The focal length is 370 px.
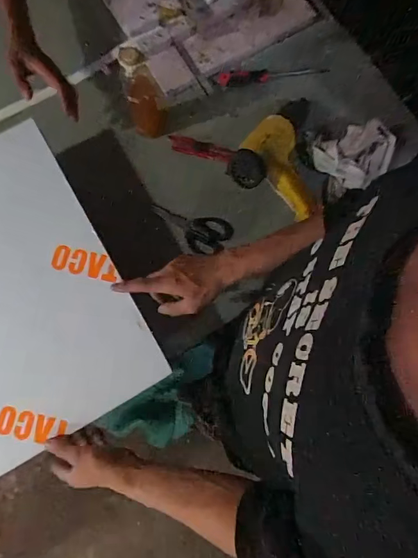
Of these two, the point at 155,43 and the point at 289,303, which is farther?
the point at 155,43

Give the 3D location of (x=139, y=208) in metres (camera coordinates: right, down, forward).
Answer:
(-0.141, -0.142, 0.742)

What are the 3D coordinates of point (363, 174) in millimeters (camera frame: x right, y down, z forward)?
(298, -203, 709)

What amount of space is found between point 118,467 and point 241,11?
0.876 metres

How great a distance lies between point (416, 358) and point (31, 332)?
2.818 feet

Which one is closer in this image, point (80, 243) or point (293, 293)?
point (293, 293)

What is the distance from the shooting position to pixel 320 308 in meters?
0.286

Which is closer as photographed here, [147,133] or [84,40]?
[147,133]

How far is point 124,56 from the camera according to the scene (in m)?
0.568

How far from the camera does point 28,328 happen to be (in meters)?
0.866

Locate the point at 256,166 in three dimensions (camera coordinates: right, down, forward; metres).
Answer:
(0.082, -0.196, 0.639)

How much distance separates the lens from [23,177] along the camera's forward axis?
74.8 cm

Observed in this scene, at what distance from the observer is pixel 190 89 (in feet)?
2.421

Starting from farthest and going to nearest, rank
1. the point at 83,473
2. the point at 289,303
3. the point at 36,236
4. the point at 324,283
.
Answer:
1. the point at 36,236
2. the point at 83,473
3. the point at 289,303
4. the point at 324,283

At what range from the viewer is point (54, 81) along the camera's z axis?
662 mm

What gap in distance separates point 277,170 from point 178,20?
1.274ft

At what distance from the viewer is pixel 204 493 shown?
455 mm

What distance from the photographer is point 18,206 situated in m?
0.780

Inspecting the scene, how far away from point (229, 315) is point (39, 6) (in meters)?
0.796

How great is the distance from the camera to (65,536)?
141.9 centimetres

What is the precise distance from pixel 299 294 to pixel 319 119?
1.841ft

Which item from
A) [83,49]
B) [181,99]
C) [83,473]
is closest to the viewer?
[83,473]

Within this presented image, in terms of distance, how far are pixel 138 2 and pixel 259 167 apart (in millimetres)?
526
